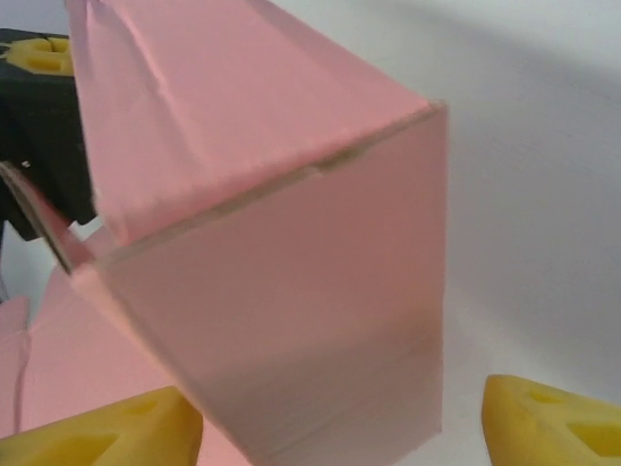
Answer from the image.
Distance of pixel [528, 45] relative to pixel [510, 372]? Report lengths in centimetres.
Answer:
20.7cm
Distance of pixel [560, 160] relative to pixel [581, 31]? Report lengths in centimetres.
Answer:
9.4cm
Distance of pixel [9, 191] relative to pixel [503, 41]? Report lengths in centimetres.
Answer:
29.4cm
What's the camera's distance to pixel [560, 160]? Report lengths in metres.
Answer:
0.241m
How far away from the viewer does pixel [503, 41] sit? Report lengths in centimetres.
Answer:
29.0cm
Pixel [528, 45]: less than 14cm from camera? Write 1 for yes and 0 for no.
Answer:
0
